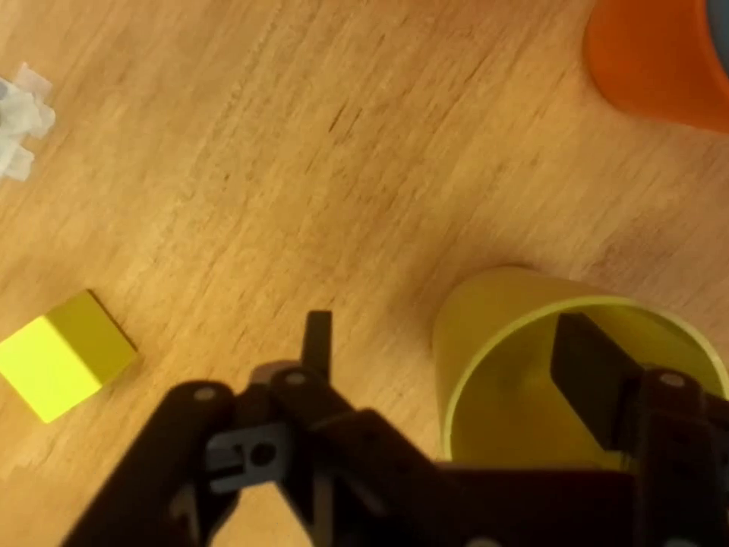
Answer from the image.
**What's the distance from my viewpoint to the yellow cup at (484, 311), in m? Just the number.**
0.170

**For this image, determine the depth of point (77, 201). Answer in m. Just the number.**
0.212

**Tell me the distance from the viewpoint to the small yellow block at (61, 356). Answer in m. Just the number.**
0.197

